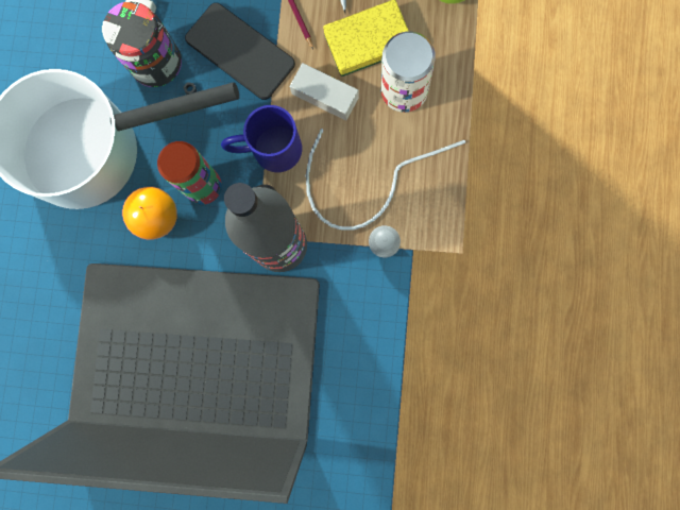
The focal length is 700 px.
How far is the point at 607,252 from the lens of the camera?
1842mm

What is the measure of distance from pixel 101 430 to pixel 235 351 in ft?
0.645

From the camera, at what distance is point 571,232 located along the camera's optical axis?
1.853 metres

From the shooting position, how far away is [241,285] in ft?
3.123

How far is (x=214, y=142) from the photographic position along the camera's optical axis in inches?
39.11

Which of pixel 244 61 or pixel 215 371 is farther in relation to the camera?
pixel 244 61

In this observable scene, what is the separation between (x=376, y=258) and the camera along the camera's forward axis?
37.82 inches

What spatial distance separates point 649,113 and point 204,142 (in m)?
1.380

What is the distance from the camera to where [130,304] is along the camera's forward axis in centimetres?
95.5

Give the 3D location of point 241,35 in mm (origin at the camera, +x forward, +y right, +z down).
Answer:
(1004, -141, -315)

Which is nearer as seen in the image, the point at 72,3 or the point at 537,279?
the point at 72,3

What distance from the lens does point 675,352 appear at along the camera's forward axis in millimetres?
1800

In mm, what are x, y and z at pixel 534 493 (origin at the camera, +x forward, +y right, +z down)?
(1768, 493, 603)

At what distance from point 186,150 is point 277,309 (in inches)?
9.62

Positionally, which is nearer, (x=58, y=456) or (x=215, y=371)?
(x=58, y=456)

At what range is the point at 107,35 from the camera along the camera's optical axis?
0.897 m
